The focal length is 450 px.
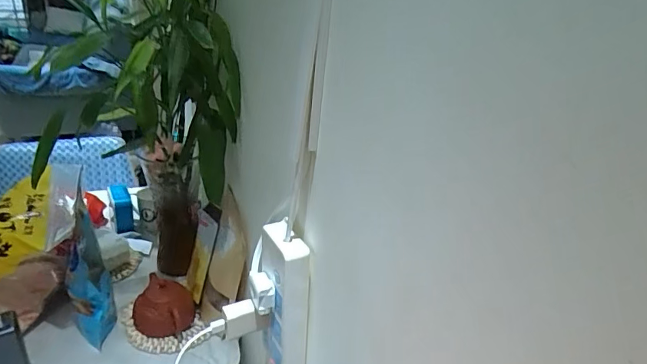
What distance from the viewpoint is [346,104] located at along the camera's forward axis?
0.370 metres

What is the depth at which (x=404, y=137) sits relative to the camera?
1.227ft

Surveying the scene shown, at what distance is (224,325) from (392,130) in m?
0.326

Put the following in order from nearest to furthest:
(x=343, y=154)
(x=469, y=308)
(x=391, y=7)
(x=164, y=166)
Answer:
1. (x=391, y=7)
2. (x=343, y=154)
3. (x=469, y=308)
4. (x=164, y=166)

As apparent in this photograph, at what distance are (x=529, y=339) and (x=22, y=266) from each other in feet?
2.569

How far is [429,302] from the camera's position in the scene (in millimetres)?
488

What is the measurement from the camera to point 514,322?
47.0cm

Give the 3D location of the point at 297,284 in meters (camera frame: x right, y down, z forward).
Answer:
(-0.029, 0.114, 0.496)

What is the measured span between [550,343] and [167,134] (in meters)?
0.724

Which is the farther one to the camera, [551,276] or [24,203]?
[24,203]

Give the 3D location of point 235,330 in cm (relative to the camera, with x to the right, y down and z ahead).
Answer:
(-10.8, 18.2, 54.7)

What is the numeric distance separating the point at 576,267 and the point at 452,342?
0.502 feet

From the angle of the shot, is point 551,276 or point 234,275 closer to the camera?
point 551,276

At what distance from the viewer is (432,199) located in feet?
1.389

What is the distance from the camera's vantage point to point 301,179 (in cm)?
49.3

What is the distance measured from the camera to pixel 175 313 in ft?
2.633

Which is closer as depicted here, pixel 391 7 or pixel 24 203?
pixel 391 7

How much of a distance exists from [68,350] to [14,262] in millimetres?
201

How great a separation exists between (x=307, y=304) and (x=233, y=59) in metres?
0.406

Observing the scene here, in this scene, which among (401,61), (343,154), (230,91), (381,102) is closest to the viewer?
(401,61)

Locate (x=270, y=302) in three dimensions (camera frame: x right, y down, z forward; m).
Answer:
(-0.061, 0.140, 0.521)

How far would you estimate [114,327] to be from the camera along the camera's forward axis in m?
0.858

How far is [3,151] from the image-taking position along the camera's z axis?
1299 mm
